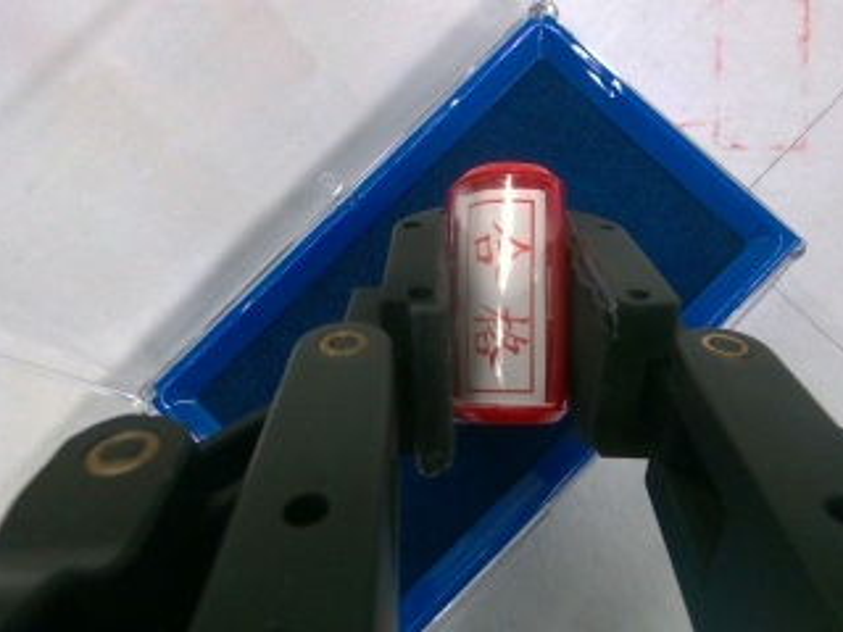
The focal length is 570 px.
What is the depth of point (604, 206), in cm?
13.4
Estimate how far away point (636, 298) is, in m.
0.084
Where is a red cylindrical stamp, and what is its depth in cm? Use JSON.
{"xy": [507, 227], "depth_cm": 10.3}
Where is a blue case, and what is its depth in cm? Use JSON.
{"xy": [543, 111], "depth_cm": 13.7}
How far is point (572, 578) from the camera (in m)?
0.140
